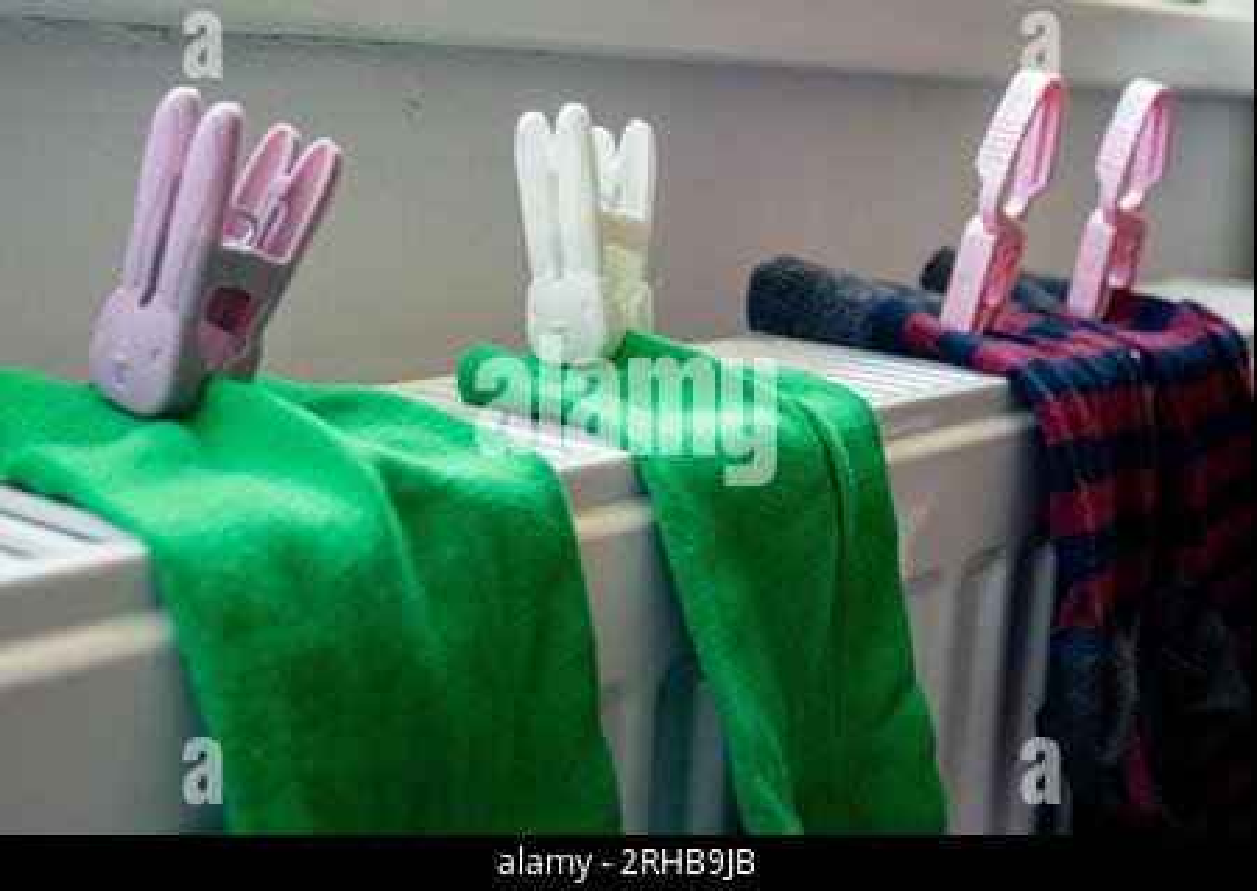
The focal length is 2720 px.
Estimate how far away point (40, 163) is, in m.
0.786
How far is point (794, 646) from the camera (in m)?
0.748
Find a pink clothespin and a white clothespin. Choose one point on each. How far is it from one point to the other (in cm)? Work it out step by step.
Pink clothespin: at (205, 255), depth ≈ 68.6 cm
White clothespin: at (585, 230), depth ≈ 79.3 cm
Offset in the image plane ≈ 9.5 cm
Depth offset = 79.3 - 68.6 = 10.7 cm
Distance = √(offset in the image plane² + depth offset²) = √(9.5² + 10.7²) = 14.3 cm
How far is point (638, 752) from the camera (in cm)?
74.2
